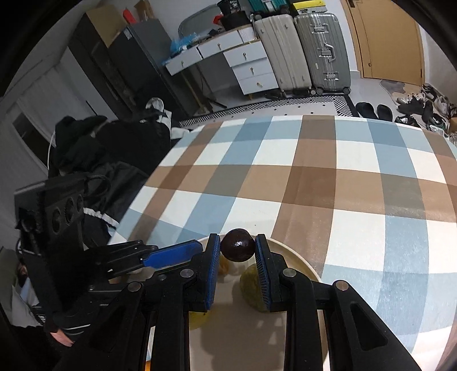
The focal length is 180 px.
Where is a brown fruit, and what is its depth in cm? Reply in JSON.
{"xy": [237, 245], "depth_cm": 11.6}
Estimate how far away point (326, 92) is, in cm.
114.2
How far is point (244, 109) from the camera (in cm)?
147.1
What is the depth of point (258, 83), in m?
1.318
